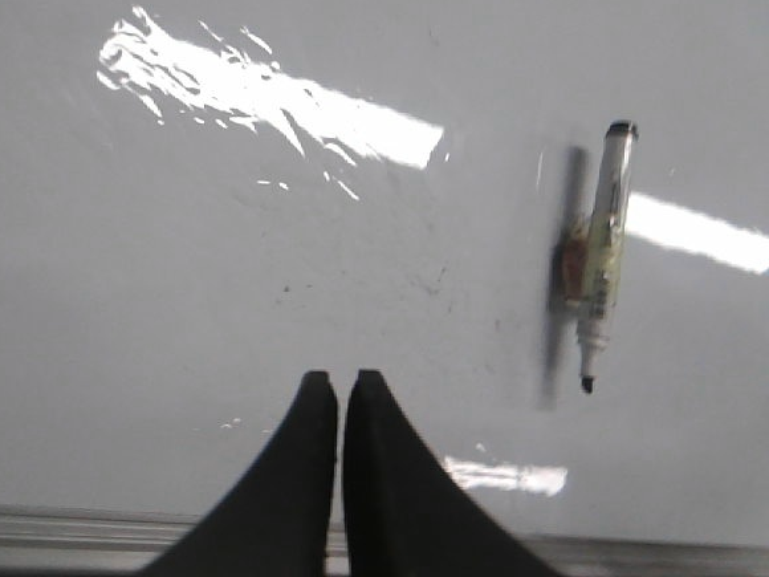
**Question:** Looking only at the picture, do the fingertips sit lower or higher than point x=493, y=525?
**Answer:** higher

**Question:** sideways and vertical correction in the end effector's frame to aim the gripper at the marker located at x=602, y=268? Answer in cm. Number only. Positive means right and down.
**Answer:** 12.1, 5.0

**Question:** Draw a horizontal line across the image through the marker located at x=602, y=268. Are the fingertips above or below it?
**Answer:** below

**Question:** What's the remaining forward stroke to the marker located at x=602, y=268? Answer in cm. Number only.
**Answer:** 17.9

